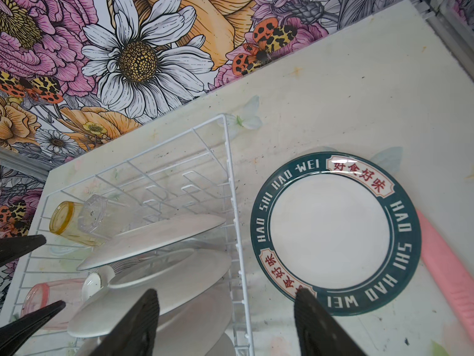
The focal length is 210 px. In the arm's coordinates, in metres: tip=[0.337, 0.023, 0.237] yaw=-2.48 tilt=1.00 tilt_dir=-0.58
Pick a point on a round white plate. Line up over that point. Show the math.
Round white plate: at (181, 283)
Spot straight below the gripper: (301, 291)
Offset right in the picture ≈ -0.092 m
Offset up in the picture ≈ 0.010 m
Picture right, in the arm's axes = (cos(yaw), sin(yaw)) = (cos(-2.48), sin(-2.48)) = (-0.789, -0.614)
Picture up, in the arm's axes = (-sin(yaw), cos(yaw)) = (0.614, -0.789)
Move = offset right * picture right + offset up * picture up = -0.092 * (-0.789, -0.614) + 0.010 * (0.614, -0.789) = (0.079, 0.049) m
Goal = tip + move = (0.337, 0.023) + (0.079, 0.049) = (0.416, 0.072) m
Length of the move = sqrt(0.079^2 + 0.049^2) = 0.093 m
Already lined up (within 0.02 m)? 0.093 >= 0.02, so no
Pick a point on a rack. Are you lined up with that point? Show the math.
Rack: at (177, 178)
Spot straight below the gripper: (301, 291)
Offset right in the picture ≈ -0.231 m
Offset up in the picture ≈ 0.210 m
Picture right, in the arm's axes = (cos(yaw), sin(yaw)) = (cos(-2.48), sin(-2.48)) = (-0.789, -0.614)
Picture up, in the arm's axes = (-sin(yaw), cos(yaw)) = (0.614, -0.789)
Move = offset right * picture right + offset up * picture up = -0.231 * (-0.789, -0.614) + 0.210 * (0.614, -0.789) = (0.311, -0.024) m
Goal = tip + move = (0.337, 0.023) + (0.311, -0.024) = (0.648, -0.001) m
Length of the move = sqrt(0.311^2 + (-0.024)^2) = 0.312 m
Lined up (within 0.02 m)? 0.312 >= 0.02, so no
